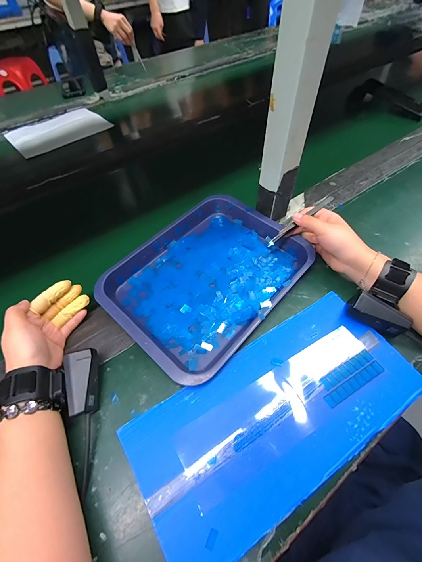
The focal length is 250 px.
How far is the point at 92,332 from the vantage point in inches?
13.91

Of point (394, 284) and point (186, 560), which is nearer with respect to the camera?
point (186, 560)

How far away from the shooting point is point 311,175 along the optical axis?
86.5 centimetres

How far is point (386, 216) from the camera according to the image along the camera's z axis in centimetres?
46.3

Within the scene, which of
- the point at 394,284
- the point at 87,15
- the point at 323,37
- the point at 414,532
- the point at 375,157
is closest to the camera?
the point at 414,532

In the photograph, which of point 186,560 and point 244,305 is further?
point 244,305

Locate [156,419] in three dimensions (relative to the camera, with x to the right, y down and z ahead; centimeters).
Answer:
(-6.2, 15.6, 28.3)

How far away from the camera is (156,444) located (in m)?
0.27

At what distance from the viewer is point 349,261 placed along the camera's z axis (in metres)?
0.35

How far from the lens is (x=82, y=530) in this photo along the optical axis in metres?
0.23

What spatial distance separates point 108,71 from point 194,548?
1.58 m

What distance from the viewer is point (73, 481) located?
24.5 cm

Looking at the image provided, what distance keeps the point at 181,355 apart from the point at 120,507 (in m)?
0.16

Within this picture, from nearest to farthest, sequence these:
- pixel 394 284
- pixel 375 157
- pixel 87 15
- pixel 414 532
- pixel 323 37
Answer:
pixel 414 532 → pixel 323 37 → pixel 394 284 → pixel 375 157 → pixel 87 15

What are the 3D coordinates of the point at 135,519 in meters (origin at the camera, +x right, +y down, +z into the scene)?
(-0.073, 0.230, 0.244)

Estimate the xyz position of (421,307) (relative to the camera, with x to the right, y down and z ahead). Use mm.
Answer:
(260, 33, 312)

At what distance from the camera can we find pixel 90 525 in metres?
0.24

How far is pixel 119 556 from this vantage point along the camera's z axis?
232 millimetres

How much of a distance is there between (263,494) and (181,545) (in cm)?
8.6

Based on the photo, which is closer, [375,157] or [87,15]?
[375,157]

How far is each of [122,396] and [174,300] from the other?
0.14 metres

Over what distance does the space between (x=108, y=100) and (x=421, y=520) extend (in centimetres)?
122.2
